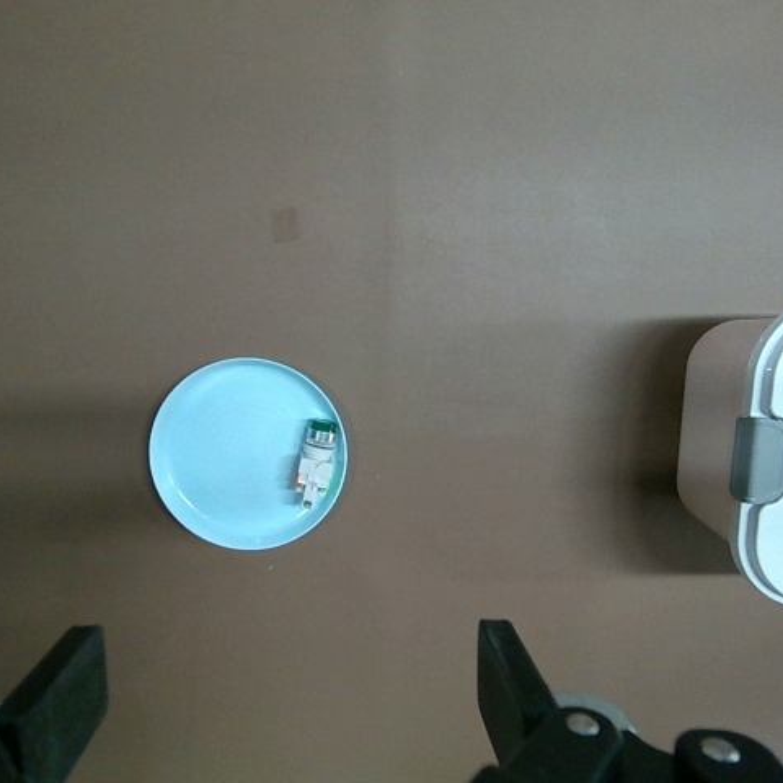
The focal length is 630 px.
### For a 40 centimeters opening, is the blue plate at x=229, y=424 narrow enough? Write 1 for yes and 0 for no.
1

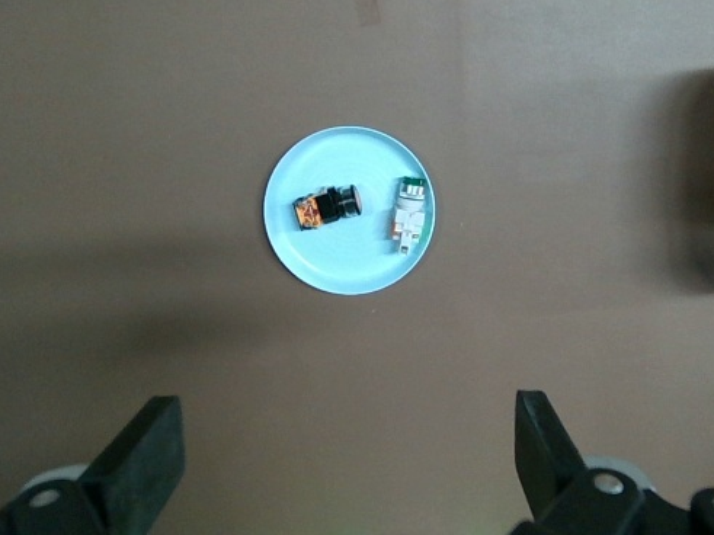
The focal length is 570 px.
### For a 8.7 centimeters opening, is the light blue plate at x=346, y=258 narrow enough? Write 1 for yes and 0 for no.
0

